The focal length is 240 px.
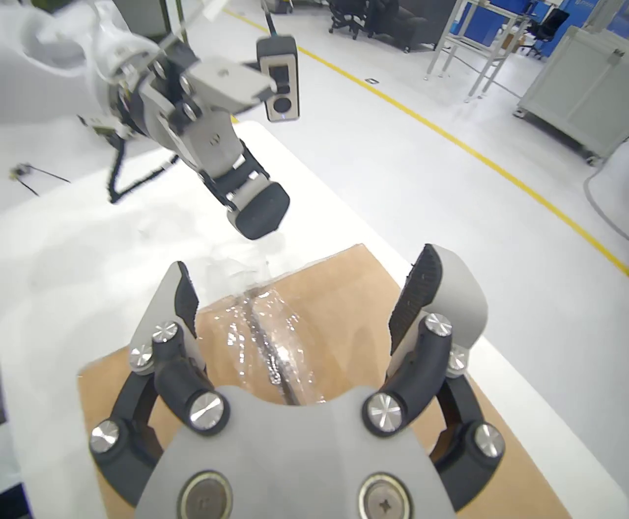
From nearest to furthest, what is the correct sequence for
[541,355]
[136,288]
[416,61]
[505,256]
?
[136,288], [541,355], [505,256], [416,61]

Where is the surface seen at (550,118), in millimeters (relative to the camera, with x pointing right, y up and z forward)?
(2708, 1480, 2330)

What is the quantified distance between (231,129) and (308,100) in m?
2.16

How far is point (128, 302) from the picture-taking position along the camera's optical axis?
33.5 centimetres

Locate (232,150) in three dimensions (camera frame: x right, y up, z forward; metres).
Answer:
(-0.061, 0.080, 0.187)

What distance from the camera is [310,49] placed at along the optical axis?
2652mm

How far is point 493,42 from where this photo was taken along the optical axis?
239.8 centimetres

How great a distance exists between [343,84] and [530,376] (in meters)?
2.61

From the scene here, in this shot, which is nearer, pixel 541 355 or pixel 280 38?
pixel 280 38

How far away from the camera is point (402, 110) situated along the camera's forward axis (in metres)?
2.10

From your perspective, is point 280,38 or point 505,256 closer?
point 280,38

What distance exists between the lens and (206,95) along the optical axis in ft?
0.37

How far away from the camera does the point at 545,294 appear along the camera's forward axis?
1164 millimetres

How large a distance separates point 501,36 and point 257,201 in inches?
132.54

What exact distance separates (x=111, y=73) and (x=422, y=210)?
4.940ft

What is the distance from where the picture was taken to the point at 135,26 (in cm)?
115.0

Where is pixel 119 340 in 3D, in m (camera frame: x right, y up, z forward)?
(-0.258, -0.123, 0.307)

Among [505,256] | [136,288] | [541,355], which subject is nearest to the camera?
[136,288]

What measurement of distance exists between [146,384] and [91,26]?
281mm

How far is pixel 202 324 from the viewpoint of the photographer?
0.535ft

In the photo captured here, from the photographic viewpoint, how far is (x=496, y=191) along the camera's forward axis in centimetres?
161.4

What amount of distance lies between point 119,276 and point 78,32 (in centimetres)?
30.9

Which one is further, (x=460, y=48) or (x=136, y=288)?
(x=460, y=48)
